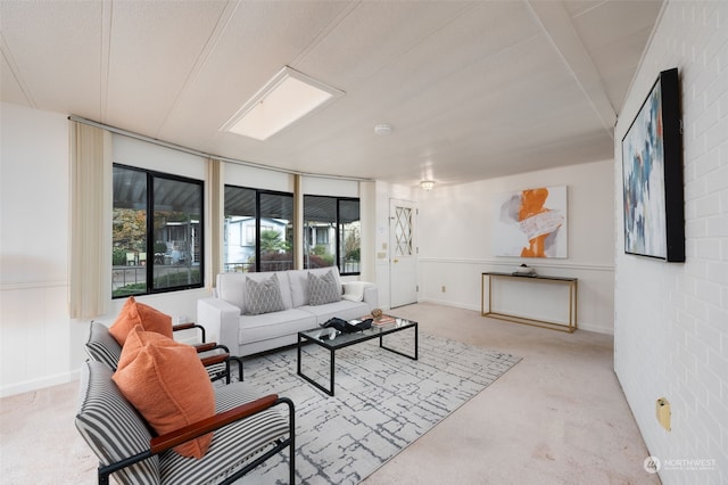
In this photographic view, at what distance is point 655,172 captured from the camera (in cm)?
148

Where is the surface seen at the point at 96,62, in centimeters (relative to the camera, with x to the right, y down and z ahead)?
(-173, -116, 192)

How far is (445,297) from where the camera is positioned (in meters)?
5.99

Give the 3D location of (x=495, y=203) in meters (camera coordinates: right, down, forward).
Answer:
(2.29, -0.68, 5.17)

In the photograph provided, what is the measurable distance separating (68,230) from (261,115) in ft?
6.84

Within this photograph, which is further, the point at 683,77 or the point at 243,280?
the point at 243,280

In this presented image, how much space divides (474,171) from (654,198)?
11.0ft

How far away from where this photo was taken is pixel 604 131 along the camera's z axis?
10.2 feet

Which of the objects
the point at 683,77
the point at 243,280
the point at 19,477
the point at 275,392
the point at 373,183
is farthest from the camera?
the point at 373,183

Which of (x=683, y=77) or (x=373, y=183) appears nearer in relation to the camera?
(x=683, y=77)

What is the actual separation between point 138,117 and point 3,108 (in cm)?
98

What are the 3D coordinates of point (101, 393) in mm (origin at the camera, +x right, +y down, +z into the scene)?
(-913, 525, 1033)

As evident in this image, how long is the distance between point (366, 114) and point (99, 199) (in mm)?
2714

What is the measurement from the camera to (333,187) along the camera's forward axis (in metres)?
5.32

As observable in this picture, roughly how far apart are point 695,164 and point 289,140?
318 cm

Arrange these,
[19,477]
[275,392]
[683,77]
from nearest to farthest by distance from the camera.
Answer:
[683,77] < [19,477] < [275,392]

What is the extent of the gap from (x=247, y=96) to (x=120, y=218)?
2.14 meters

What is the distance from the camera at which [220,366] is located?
2881 millimetres

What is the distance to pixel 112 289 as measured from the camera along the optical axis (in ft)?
10.2

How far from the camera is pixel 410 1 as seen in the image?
4.69 feet

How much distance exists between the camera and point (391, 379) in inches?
109

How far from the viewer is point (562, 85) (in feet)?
7.23

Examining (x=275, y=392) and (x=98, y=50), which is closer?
(x=98, y=50)
